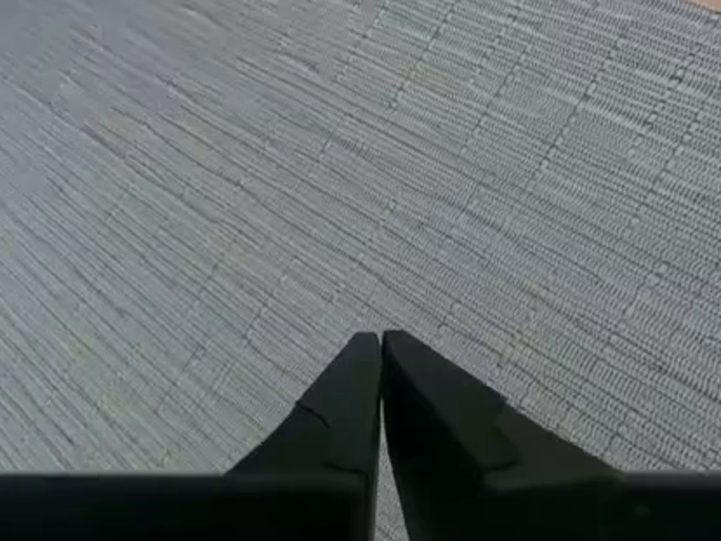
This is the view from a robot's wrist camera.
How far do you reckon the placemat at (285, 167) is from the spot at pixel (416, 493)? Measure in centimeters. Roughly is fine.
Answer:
approximately 14 cm
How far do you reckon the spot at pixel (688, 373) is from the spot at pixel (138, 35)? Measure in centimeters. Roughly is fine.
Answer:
approximately 24 cm
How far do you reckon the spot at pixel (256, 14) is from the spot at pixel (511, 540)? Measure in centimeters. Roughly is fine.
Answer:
approximately 22 cm
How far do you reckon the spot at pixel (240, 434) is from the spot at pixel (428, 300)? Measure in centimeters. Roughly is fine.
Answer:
approximately 7 cm
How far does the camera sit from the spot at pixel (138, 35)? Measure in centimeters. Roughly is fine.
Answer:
approximately 23 cm
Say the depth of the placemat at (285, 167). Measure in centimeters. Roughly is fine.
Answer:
approximately 20 cm
